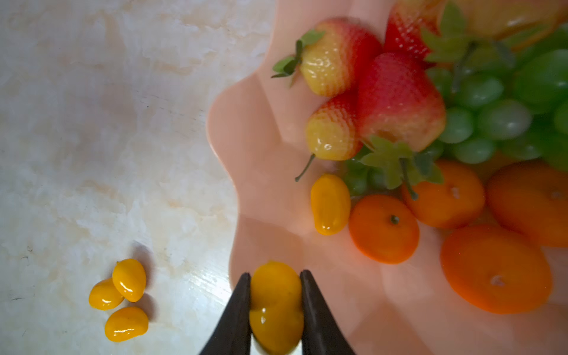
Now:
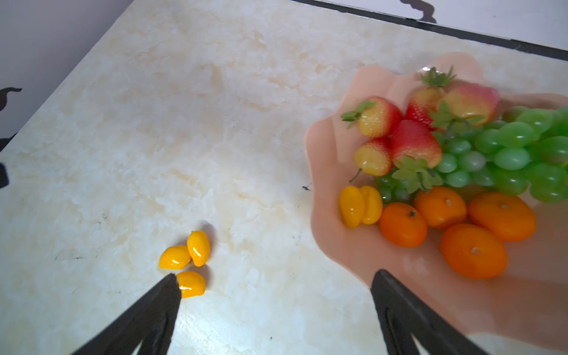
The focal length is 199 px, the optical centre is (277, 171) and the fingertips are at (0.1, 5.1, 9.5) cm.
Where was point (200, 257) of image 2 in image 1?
[131, 292]
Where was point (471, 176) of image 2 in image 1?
[500, 145]
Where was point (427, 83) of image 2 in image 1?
out of view
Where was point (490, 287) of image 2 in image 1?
[525, 320]
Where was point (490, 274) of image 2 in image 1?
[522, 309]
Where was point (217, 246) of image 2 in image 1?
[155, 271]
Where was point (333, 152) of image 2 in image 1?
[274, 129]
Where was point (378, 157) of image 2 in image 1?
[337, 132]
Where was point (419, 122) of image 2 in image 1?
[407, 54]
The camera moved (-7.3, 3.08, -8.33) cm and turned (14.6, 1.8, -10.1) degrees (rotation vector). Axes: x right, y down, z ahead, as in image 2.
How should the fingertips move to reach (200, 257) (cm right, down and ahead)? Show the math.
Match in image 1: (131, 292)
Lens distortion: small
With the camera's turn undone = (131, 292) rotated by (-14.6, -1.8, 10.1) degrees = (60, 343)
Disparity in x = 60 - 200 = -140 px
Pixels from centre = 60 - 277 = -217 px
Depth = (focal length × move right - pixels from centre × move ahead) / disparity = (199 × (-7.3) - (-217) × (-8.33)) / (-140) = (-1452.7 - 1807.61) / (-140) = -3260.31 / (-140) = 23.3 cm
Right of the camera ≈ -9.0 cm
Down from the camera ≈ 9.3 cm
Offset = (right, down, depth) - fingertips = (-9.0, 9.3, 23.3) - (0.1, 5.1, 9.5) = (-9.1, 4.2, 13.8) cm
Would the fingertips close on that exact spot? no
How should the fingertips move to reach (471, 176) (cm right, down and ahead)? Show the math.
Match in image 1: (500, 145)
Lens distortion: small
With the camera's turn undone = (500, 145) rotated by (-14.6, -1.8, 10.1) degrees = (488, 235)
Disparity in y = 235 - 176 = 59 px
Pixels from centre = 235 - 171 = 64 px
Depth = (focal length × move down - pixels from centre × move ahead) / disparity = (199 × 3.08 - 64 × (-8.33)) / 59 = (612.92 - (-533.12)) / 59 = 1146.04 / 59 = 19.4 cm
Right of the camera = (x - centre x) × depth / focal length = (471 - 277) × 19.4 / 199 = 18.9 cm
Down from the camera = (y - centre y) × depth / focal length = (176 - 171) × 19.4 / 199 = 0.5 cm
Offset = (right, down, depth) - fingertips = (18.9, 0.5, 19.4) - (0.1, 5.1, 9.5) = (18.8, -4.6, 9.9) cm
Would the fingertips close on that exact spot? no
